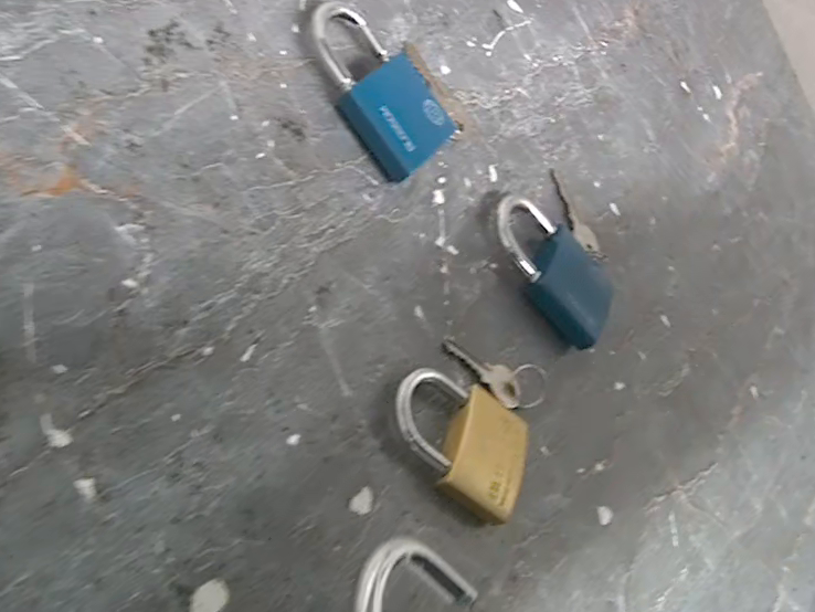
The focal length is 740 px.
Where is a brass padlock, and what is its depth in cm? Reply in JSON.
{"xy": [484, 440], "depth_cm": 24.3}
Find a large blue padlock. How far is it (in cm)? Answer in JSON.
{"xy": [395, 113], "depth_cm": 26.0}
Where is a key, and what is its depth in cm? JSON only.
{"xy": [498, 376], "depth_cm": 26.9}
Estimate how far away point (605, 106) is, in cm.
39.3
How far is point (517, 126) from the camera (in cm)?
33.2
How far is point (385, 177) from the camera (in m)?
0.266
